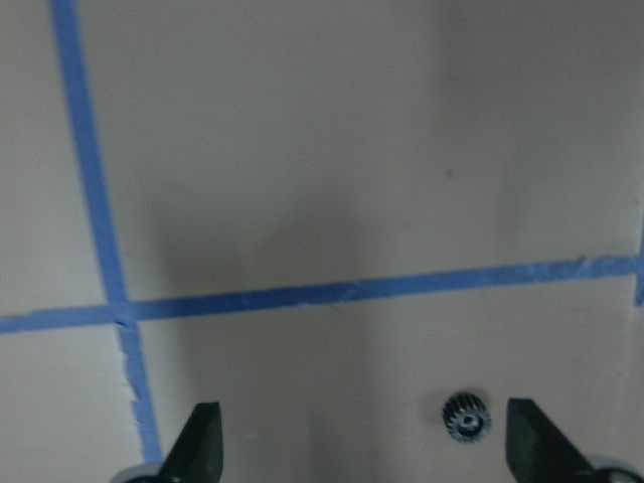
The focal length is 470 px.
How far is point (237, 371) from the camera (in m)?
0.21
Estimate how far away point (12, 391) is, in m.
0.20
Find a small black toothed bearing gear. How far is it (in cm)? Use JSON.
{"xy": [466, 417], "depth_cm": 22.2}
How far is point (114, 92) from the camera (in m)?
0.18
